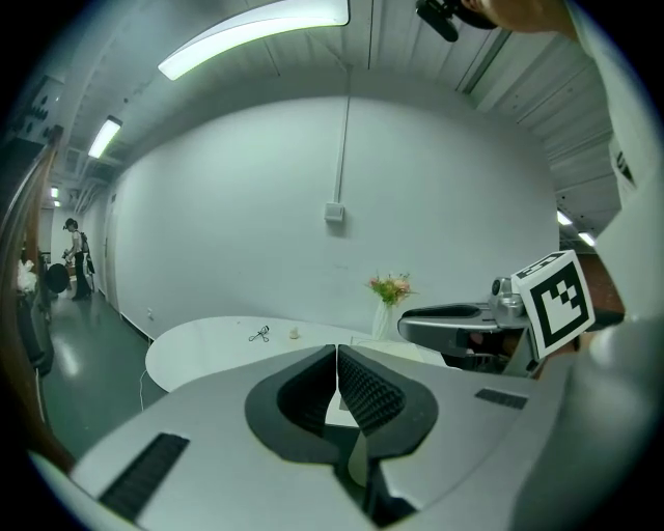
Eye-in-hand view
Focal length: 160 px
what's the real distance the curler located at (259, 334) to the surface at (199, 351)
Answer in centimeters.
25.2 centimetres
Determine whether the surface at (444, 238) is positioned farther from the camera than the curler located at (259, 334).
yes
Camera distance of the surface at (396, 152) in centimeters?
70.7 centimetres
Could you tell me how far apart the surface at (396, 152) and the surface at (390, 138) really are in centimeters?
10.4 centimetres
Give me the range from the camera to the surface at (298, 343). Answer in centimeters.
59.6 centimetres
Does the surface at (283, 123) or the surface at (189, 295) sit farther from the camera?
the surface at (189, 295)
